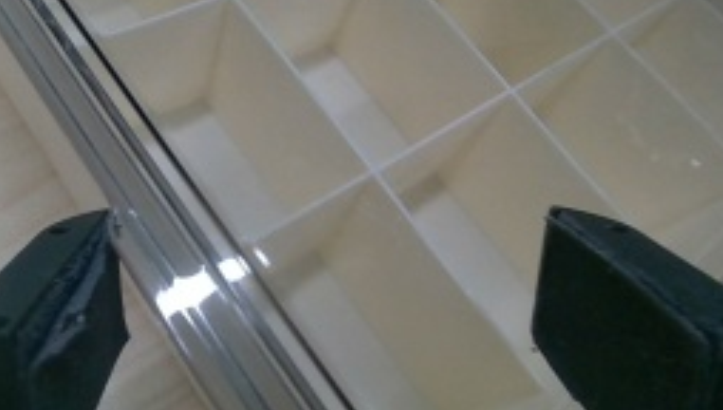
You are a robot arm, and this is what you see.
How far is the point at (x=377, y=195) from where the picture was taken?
About 15.6 cm
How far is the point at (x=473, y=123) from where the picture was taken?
About 18.7 cm
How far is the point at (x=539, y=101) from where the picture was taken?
About 22.6 cm
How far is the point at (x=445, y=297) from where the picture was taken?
About 15.6 cm
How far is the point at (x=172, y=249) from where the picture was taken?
About 9.3 cm
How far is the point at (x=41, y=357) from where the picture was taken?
About 6.4 cm
